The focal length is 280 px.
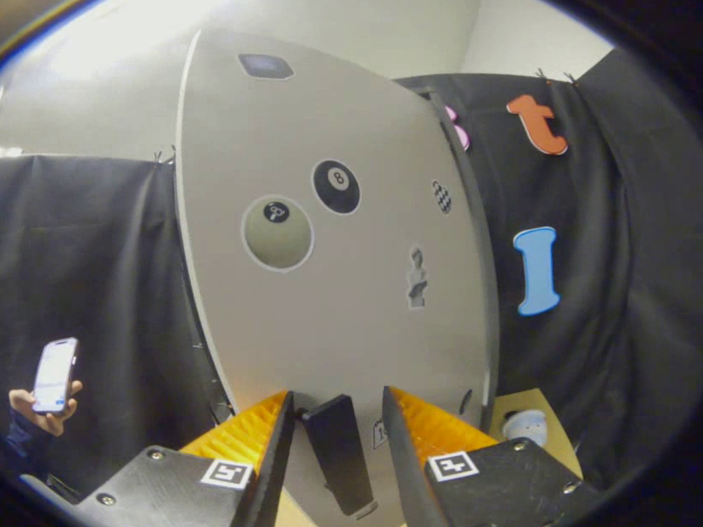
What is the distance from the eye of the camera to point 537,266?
59.0cm

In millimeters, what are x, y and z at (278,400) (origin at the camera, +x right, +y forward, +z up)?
(-36, 120, -78)

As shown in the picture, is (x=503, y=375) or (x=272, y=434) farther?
(x=503, y=375)

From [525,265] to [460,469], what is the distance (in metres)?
0.681

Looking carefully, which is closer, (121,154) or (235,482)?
(235,482)

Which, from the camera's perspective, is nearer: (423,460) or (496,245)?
(423,460)

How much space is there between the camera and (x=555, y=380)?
22.70 inches

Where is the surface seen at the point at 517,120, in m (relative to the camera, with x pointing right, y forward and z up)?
(0.449, 0.553, 0.449)

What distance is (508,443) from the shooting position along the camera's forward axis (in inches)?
2.49

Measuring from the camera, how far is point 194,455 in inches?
2.25

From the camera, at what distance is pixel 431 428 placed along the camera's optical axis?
0.090 metres

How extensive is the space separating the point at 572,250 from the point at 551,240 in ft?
0.252

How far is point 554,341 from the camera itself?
581 millimetres

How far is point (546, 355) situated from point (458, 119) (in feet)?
2.505

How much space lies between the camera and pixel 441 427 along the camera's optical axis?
3.57 inches

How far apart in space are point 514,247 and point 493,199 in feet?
0.477

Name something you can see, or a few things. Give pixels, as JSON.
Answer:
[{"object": "phone", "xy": [55, 375]}, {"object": "black door handle", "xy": [338, 464]}, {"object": "grey cabinet door", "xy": [329, 307]}]

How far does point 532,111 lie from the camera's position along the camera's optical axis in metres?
0.529
